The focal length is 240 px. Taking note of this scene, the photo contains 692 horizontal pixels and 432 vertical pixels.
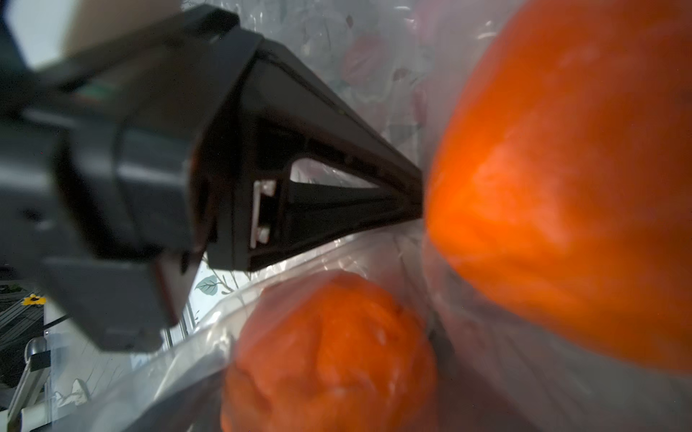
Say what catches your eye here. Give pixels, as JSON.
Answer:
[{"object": "smaller orange", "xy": [329, 355]}]

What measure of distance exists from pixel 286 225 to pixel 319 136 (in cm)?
3.6

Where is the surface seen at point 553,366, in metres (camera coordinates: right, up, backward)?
(0.073, -0.048, -0.081)

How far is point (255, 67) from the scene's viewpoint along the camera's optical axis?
2.60 inches

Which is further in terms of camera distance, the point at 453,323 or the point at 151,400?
the point at 151,400

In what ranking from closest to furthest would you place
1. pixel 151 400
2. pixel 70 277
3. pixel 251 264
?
pixel 70 277 < pixel 251 264 < pixel 151 400

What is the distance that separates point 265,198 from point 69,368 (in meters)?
0.57

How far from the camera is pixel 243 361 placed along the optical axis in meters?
0.07

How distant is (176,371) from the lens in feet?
0.69

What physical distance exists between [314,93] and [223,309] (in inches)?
6.48

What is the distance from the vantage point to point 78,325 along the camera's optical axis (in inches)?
2.40

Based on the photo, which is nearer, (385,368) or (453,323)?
(385,368)

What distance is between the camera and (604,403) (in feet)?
0.24

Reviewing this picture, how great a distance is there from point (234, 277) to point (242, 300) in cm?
1.8

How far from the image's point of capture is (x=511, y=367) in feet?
0.28

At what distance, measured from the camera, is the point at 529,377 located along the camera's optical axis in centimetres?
8.4

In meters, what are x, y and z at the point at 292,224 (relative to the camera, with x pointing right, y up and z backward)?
(-0.017, -0.004, -0.095)

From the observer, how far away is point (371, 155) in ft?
0.27
